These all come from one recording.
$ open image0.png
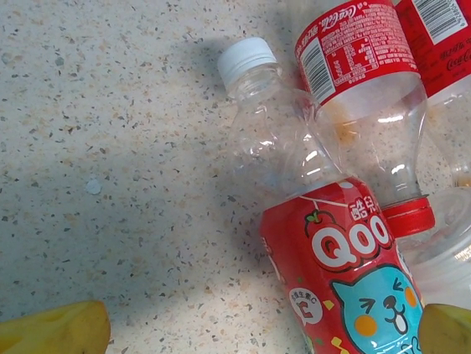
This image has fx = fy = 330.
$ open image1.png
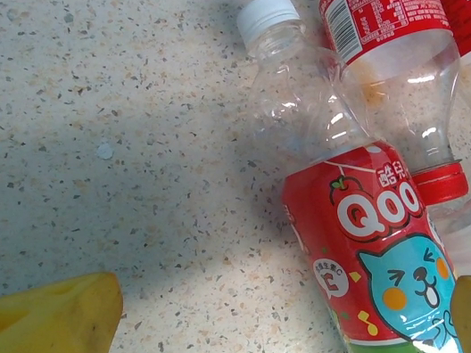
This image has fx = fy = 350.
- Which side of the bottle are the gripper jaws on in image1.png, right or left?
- Left.
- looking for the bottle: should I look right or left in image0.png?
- Right.
